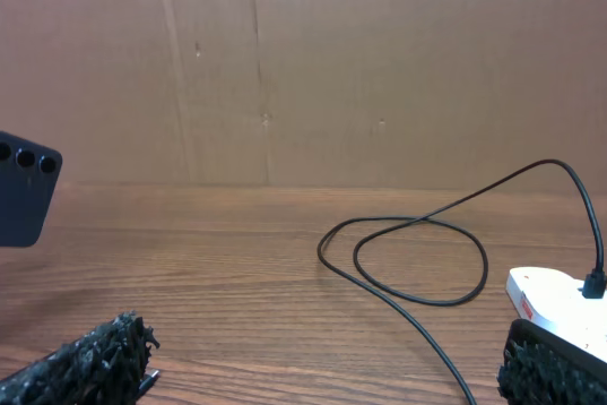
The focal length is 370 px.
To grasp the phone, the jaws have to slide left.
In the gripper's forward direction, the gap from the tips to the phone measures 6.2 inches.
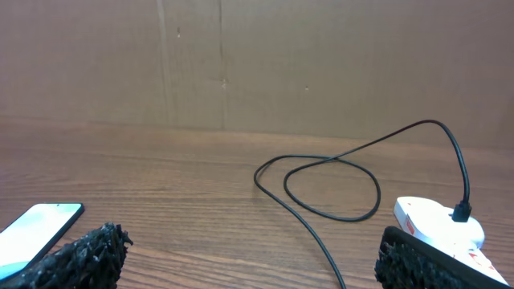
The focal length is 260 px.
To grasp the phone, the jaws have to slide left.
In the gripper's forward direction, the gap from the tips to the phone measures 7.1 inches.
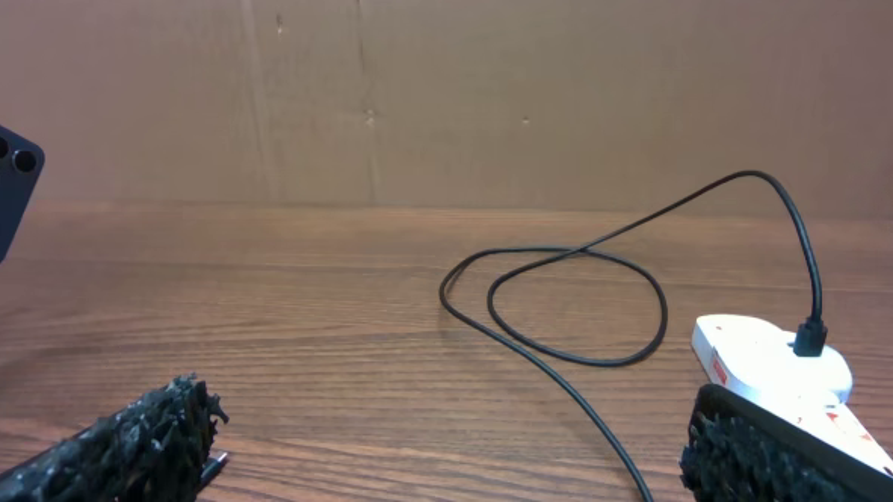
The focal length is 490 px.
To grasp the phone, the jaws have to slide left.
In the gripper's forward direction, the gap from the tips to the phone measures 7.1 inches.
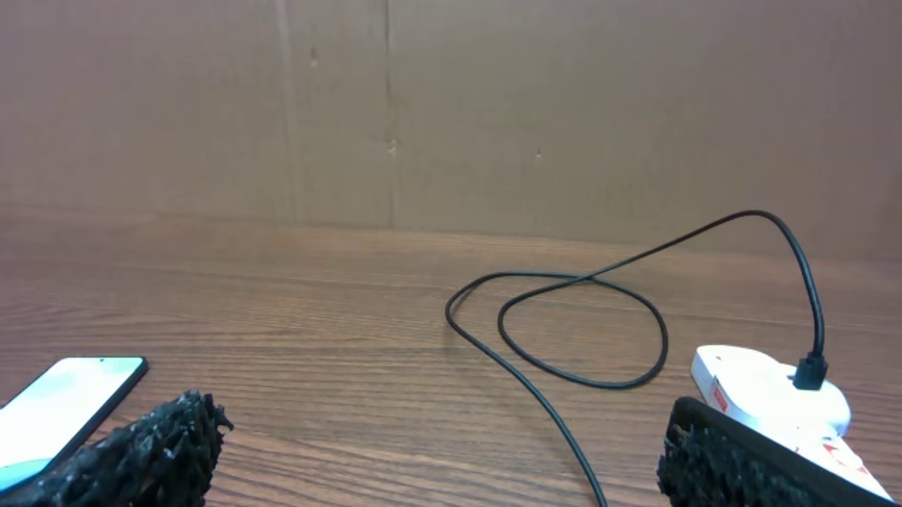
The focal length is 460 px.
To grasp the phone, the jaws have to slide left.
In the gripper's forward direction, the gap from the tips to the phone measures 6.9 inches.
